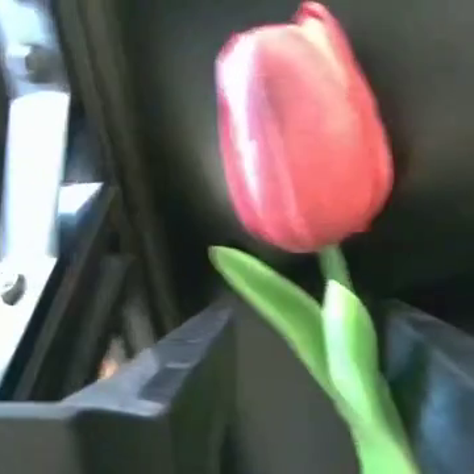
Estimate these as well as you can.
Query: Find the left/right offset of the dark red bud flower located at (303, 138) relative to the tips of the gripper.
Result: Left by 4 mm
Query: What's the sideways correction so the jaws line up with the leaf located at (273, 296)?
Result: Left by 9 mm
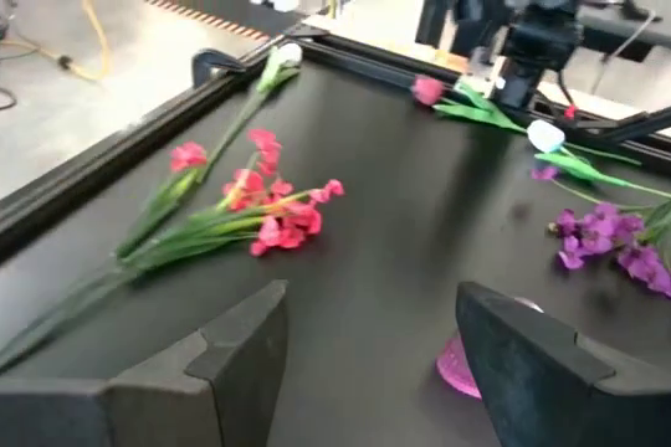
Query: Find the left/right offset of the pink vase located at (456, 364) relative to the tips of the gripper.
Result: Right by 75 mm
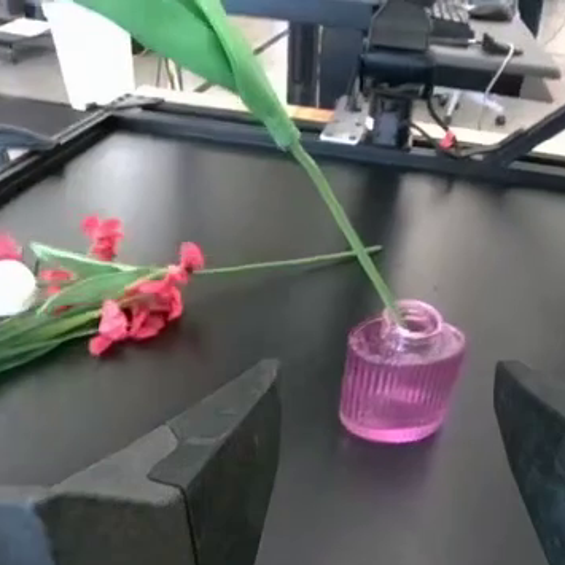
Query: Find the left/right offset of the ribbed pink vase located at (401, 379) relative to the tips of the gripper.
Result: Right by 20 mm
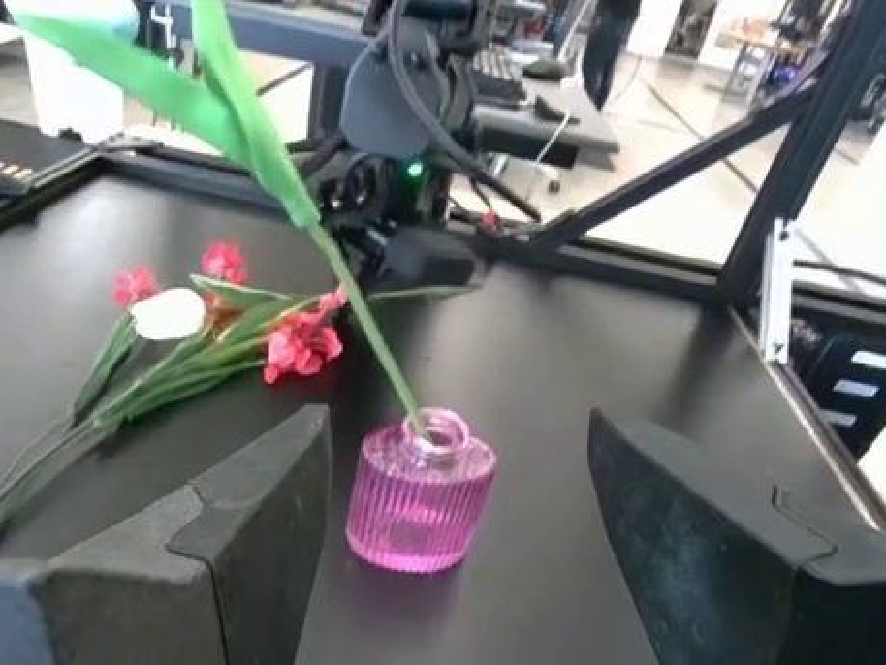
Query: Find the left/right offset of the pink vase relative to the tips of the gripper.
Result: Left by 4 mm
